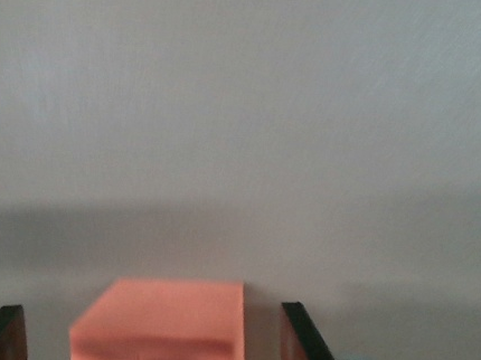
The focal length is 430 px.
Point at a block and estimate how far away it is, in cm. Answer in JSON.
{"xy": [159, 344], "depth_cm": 14.7}
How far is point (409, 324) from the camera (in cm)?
19.3
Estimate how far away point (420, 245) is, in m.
0.191
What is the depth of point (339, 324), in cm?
19.9
